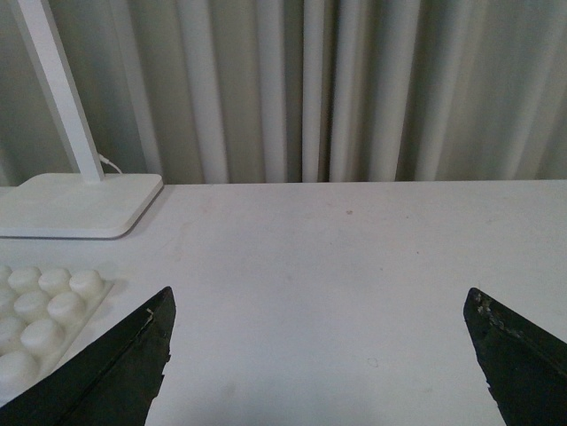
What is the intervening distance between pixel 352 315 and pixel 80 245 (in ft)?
1.098

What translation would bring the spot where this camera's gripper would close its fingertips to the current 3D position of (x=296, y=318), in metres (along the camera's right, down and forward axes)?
(0.003, 0.069, 0.220)

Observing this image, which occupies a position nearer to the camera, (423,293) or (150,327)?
(150,327)

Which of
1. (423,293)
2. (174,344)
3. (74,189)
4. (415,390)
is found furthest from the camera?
(74,189)

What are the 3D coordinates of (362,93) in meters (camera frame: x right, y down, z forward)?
(0.121, -0.189, 0.539)

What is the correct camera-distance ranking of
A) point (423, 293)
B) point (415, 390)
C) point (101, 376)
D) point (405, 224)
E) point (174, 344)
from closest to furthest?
point (101, 376)
point (415, 390)
point (174, 344)
point (423, 293)
point (405, 224)

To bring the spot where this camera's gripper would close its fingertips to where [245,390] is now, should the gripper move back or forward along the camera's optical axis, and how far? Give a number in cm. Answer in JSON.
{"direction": "forward", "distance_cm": 15.9}

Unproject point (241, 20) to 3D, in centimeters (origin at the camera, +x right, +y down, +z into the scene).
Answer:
(-6.1, -28.2, 50.3)

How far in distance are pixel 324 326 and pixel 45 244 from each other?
358mm

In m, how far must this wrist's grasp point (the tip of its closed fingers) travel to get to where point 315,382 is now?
0.192

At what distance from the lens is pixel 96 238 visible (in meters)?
0.442

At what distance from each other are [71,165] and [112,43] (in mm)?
217

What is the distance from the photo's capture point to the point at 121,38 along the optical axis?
50.2cm

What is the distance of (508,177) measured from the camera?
0.569 m

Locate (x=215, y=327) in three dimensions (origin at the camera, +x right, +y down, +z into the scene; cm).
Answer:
(-6.0, 9.8, 31.1)

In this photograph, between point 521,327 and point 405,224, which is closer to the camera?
point 521,327

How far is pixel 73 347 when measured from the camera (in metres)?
0.295

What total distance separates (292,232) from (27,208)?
366 mm

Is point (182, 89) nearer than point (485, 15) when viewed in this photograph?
No

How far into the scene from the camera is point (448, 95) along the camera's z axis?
503 mm

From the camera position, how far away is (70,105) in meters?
0.479

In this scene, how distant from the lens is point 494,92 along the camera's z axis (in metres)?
0.528

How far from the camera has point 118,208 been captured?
471 millimetres

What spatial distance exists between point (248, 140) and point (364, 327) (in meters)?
0.390

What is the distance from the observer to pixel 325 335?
302 mm

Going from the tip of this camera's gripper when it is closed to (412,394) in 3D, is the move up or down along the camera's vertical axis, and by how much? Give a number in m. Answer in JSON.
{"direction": "down", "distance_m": 0.105}

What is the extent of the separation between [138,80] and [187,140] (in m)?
0.118
